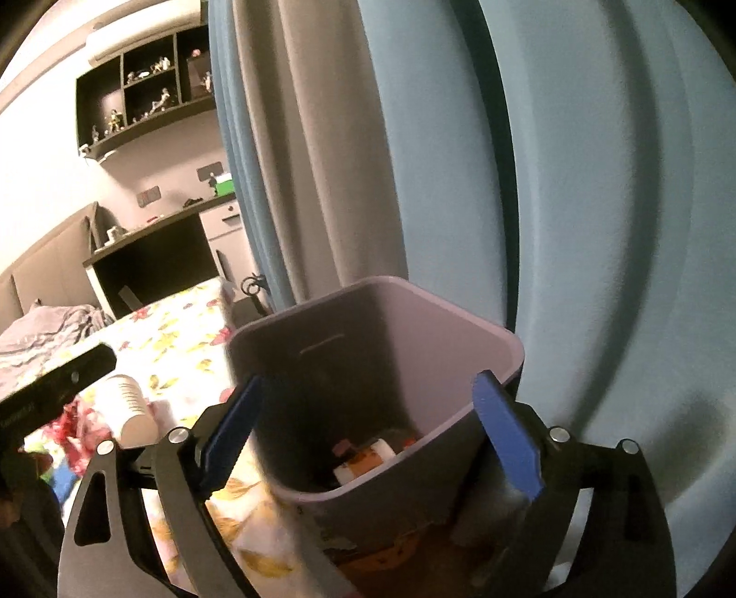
For the cup at pixel (130, 406) versus the surface at (194, 251), closer to the camera is the cup at pixel (130, 406).
Measured from the camera, the bin at pixel (369, 332) is 16.0 in away.
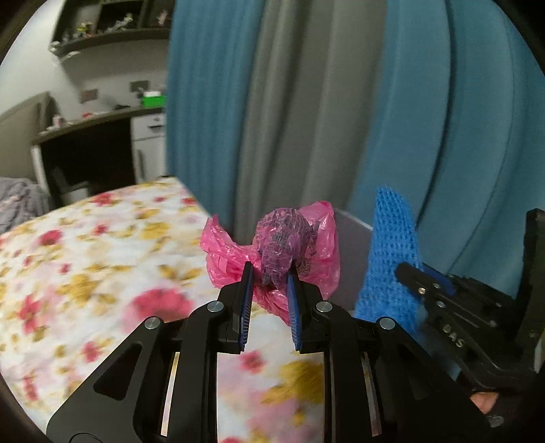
For the blue sleeve at pixel (392, 252) versus the crumpled pink plastic bag at pixel (290, 245), closer to the camera is the crumpled pink plastic bag.
Measured from the camera, the surface at (96, 188) is 42.8 in away.
